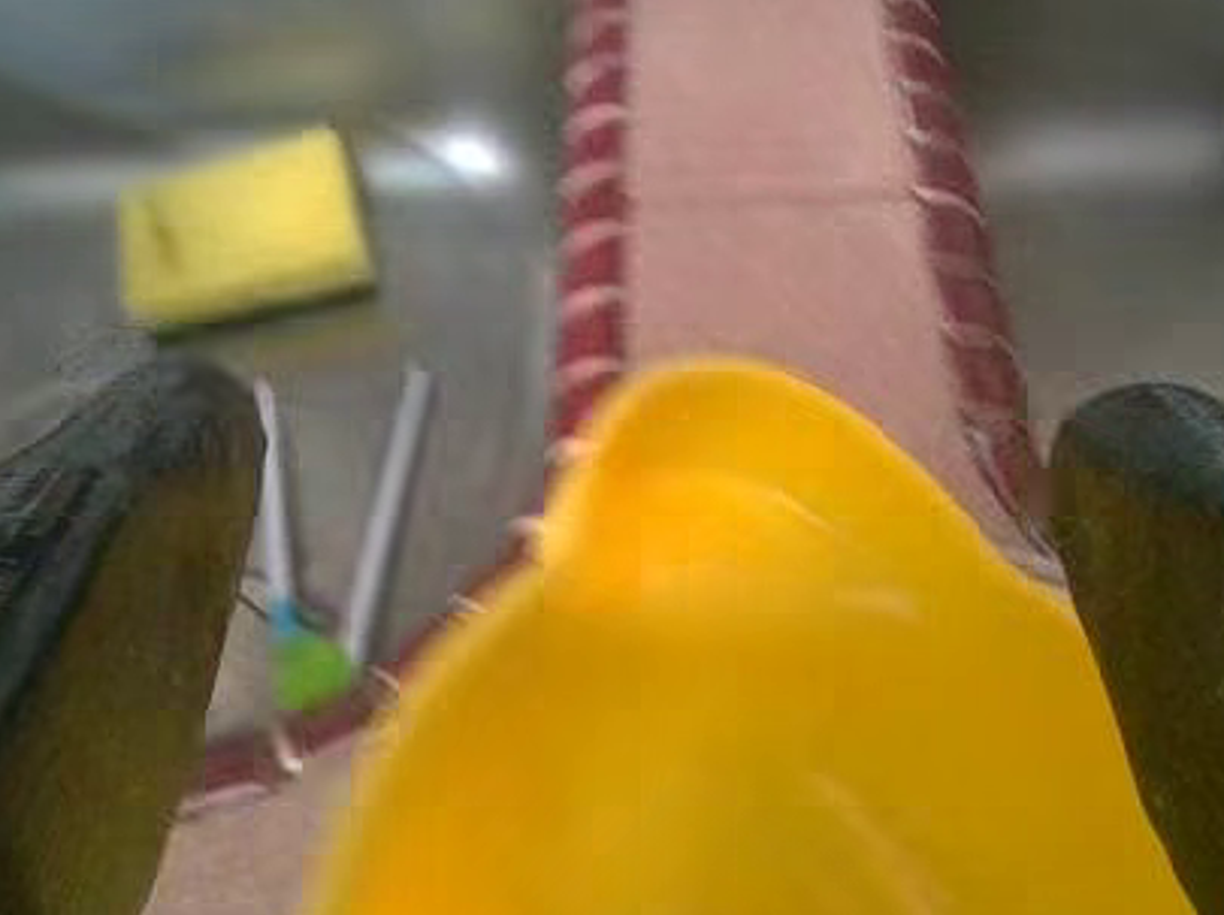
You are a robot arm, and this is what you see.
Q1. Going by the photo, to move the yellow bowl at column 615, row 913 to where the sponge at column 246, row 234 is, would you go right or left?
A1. left

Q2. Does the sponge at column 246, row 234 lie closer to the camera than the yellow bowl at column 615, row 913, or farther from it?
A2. farther

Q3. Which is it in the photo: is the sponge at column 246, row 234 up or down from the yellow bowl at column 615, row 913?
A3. up

